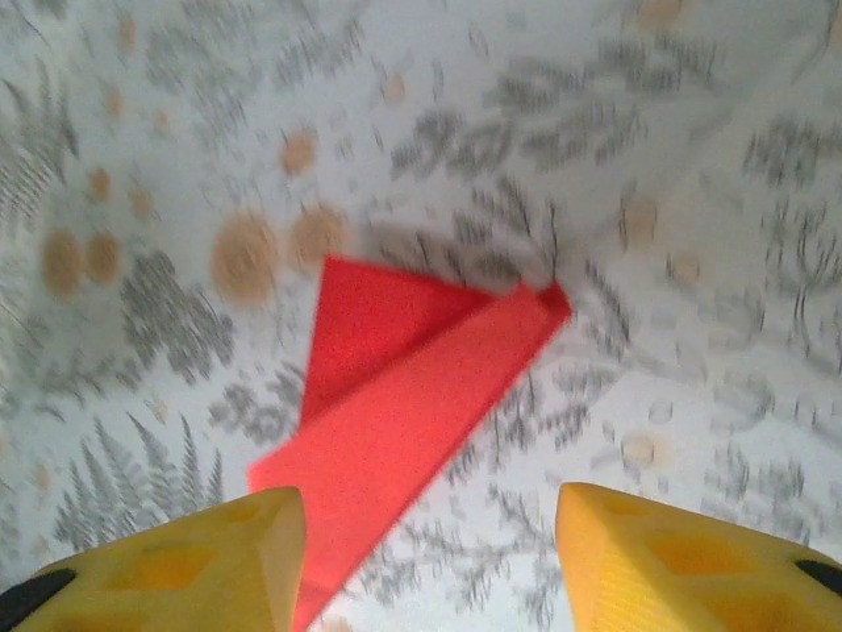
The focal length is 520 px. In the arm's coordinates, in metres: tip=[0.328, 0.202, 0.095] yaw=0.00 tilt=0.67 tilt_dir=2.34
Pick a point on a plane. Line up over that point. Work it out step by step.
Plane: pixel (395, 408)
Going straight down, the gripper lands at: (551, 429)
Error right in the image ≈ -0.043 m
Error up in the image ≈ 0.007 m
Image right, in the arm's axes = (cos(yaw), sin(yaw)) = (cos(0.00), sin(0.00)) = (1.000, 0.000)
Image up, in the arm's axes = (-sin(yaw), cos(yaw)) = (0.000, 1.000)
Move = error right · image right + error up · image up = -0.043 · (1.000, 0.000) + 0.007 · (0.000, 1.000) = (-0.043, 0.007) m
Target = tip + move = (0.328, 0.202) + (-0.043, 0.007) = (0.285, 0.209) m
Distance to move = √((-0.043)² + 0.007²) = 0.044 m
Already lined up (within 0.02 m)? 0.044 ≥ 0.02, so no
